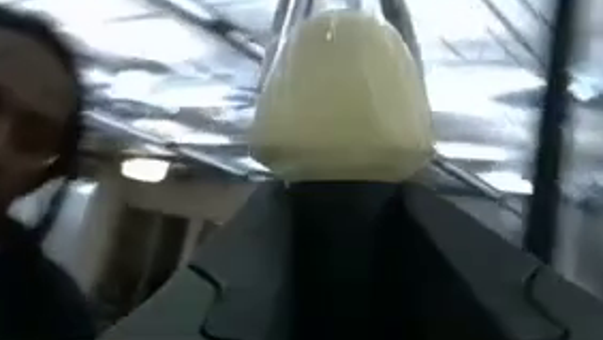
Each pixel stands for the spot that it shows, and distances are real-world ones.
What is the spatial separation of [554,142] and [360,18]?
78.6 centimetres

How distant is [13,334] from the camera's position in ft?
1.89

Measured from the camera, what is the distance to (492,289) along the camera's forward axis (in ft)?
0.24

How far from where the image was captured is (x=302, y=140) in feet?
0.30

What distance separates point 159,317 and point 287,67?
4.2cm

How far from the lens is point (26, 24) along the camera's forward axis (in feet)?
1.94

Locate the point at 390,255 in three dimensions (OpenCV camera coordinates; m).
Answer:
(0.012, 0.011, 0.097)

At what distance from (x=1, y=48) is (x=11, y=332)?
237mm

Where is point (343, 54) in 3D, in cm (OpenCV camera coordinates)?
(0.6, -1.6, 9.3)

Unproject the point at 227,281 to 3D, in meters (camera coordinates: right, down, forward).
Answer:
(-0.008, 0.011, 0.073)

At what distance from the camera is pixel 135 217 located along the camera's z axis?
4323mm

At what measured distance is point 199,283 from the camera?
0.237 feet

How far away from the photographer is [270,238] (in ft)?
0.28

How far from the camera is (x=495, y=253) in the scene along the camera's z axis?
0.08m

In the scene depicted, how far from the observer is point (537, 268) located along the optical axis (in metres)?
0.08
